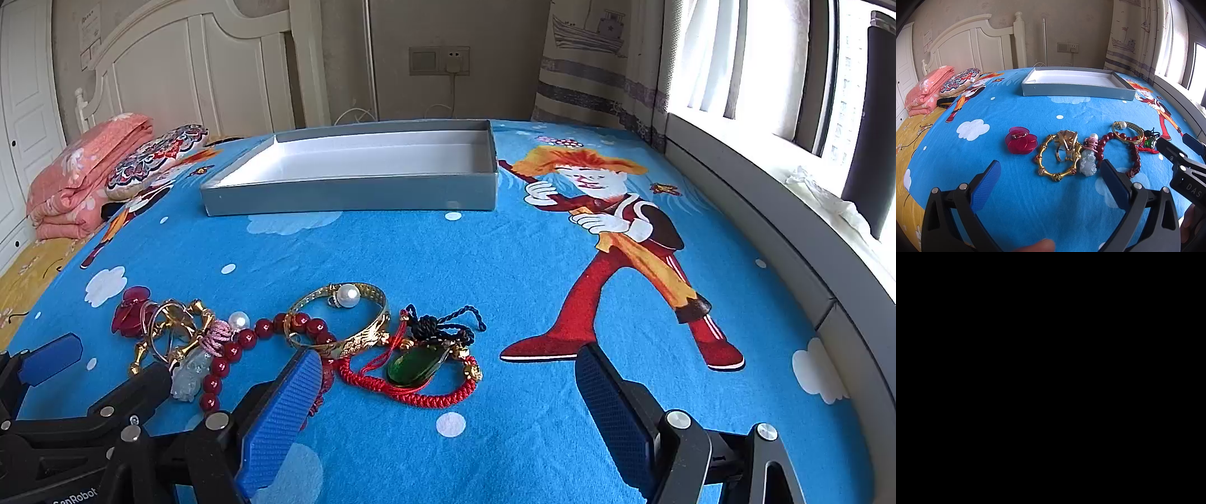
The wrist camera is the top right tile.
lens-to-point (962, 162) distance: 0.145 metres
deeper of point (1093, 128) and the red brooch @ (1020, 143): Point (1093, 128)
range to the patterned cushion @ (959, 81): 0.583 metres
the empty grey box @ (1077, 85) depth estimate: 0.254 metres
further back: the pale jade pendant @ (1087, 163) or point (1091, 98): Point (1091, 98)
point (1022, 120) distance to camera: 0.213 metres
camera range to point (1055, 57): 0.888 metres
